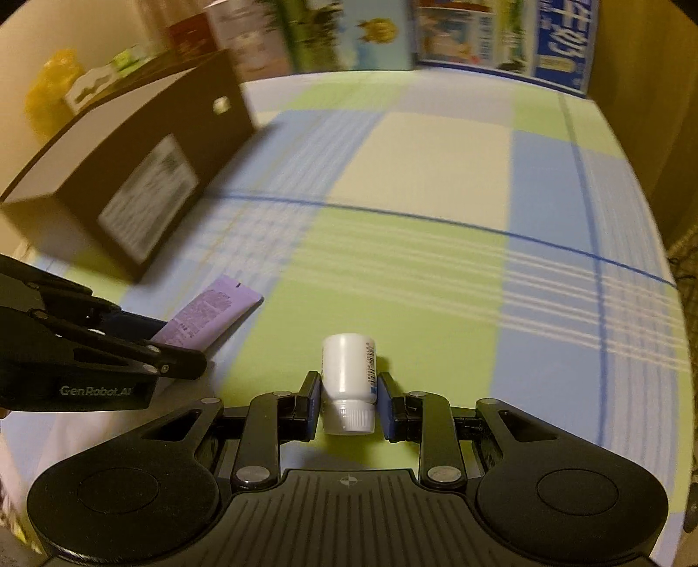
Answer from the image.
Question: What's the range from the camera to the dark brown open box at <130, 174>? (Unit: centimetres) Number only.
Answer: 20.6

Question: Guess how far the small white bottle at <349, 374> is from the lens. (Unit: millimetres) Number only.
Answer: 131

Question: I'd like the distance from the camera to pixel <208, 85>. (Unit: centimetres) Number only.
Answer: 25.2

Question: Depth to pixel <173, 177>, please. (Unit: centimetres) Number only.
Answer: 25.3

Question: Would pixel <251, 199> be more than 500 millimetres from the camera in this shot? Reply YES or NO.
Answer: NO

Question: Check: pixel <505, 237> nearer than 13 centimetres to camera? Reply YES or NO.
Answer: NO

